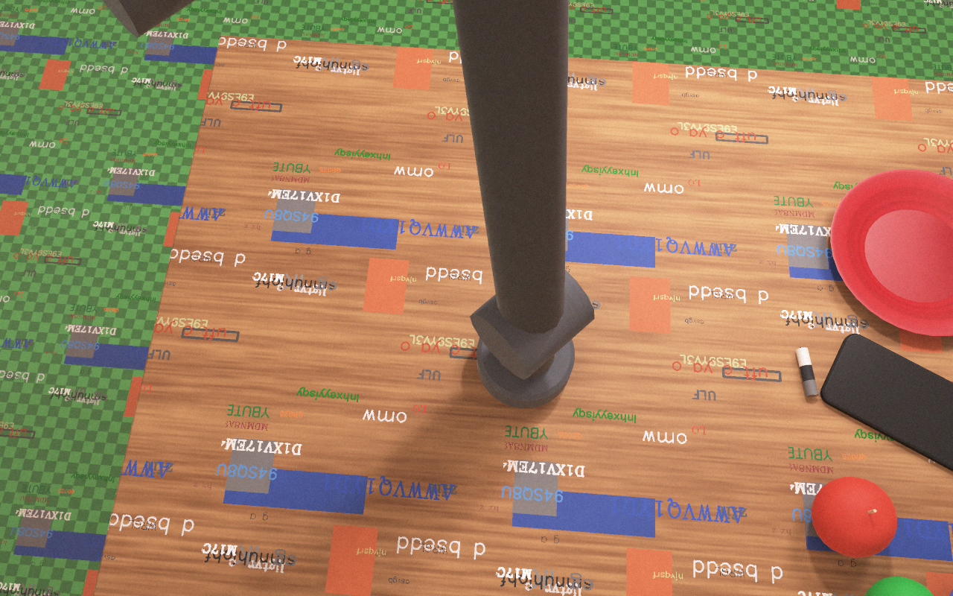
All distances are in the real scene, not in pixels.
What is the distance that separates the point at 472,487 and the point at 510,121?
40.9 centimetres

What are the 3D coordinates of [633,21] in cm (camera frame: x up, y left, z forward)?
(58.2, -33.2, 177.2)

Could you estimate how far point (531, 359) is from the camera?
0.619m

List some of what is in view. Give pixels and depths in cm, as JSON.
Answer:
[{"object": "battery", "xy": [807, 372], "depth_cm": 74.9}]

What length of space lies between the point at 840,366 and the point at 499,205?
0.438m

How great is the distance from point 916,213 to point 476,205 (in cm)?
42.6

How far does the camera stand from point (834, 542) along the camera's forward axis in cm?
66.9

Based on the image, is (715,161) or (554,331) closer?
(554,331)

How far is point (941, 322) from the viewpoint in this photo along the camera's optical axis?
762 millimetres

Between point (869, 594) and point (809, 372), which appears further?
point (809, 372)

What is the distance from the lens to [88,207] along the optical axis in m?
1.615

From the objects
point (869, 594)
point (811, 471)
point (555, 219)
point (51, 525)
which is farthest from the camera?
point (51, 525)

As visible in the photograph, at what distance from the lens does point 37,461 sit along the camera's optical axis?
1440mm

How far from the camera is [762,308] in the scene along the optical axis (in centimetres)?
78.2

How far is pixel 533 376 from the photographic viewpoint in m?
0.716

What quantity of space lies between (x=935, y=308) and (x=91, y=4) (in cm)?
172.7

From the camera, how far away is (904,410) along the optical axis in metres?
0.738

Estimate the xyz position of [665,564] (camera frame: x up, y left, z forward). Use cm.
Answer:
(-22.2, -15.7, 70.0)
